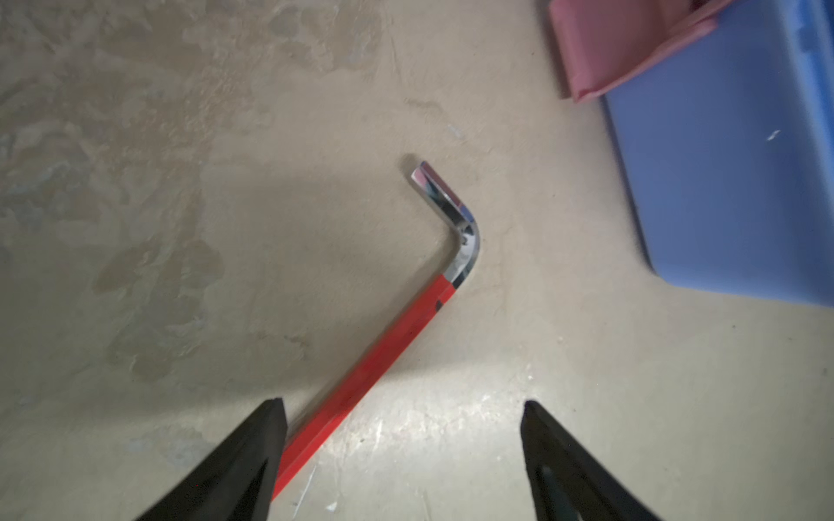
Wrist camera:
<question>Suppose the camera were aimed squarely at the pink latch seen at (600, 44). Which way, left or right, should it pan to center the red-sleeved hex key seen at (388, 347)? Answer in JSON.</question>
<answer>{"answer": "left"}</answer>
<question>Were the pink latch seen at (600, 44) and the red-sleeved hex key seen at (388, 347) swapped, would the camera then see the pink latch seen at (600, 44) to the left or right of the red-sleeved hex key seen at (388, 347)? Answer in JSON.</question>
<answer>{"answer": "left"}</answer>
